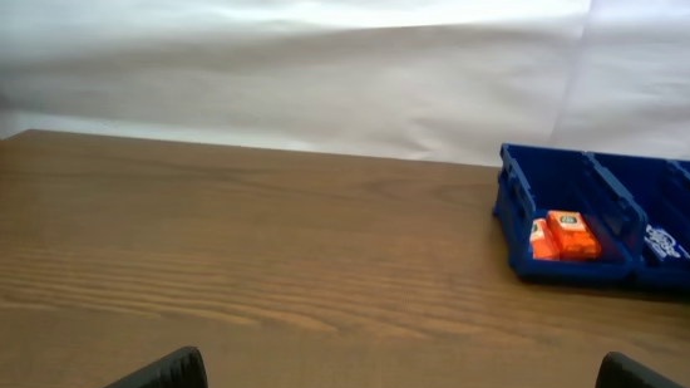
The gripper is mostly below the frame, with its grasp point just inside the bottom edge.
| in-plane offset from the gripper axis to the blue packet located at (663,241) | 25.9 cm right, then 12.6 cm down. |
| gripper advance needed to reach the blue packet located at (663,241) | 31.3 cm. |
